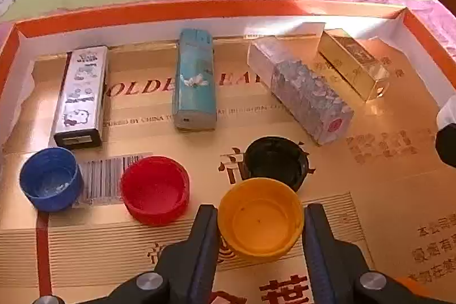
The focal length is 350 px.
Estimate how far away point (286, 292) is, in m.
0.137
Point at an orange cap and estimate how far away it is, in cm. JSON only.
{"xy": [261, 219], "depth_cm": 12.2}
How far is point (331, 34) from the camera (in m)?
0.241
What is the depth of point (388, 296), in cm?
7.3
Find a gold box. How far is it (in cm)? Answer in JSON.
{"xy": [351, 66], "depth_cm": 22.5}
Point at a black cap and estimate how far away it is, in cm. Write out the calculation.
Pixel: (276, 163)
Opposite edges: (243, 154), (310, 169)
Span in pixels = sqrt((310 - 243)^2 + (169 - 154)^2) = 69 px
Actual span ≈ 3.2 cm
Depth = focal length * actual span / span in pixels = 350 * 3.2 / 69 = 16.2 cm
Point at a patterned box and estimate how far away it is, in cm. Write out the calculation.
Pixel: (300, 92)
Opposite edges: (282, 104), (317, 73)
Span in pixels = sqrt((317 - 282)^2 + (104 - 73)^2) = 47 px
Actual span ≈ 2.7 cm
Depth = focal length * actual span / span in pixels = 350 * 2.7 / 47 = 20.1 cm
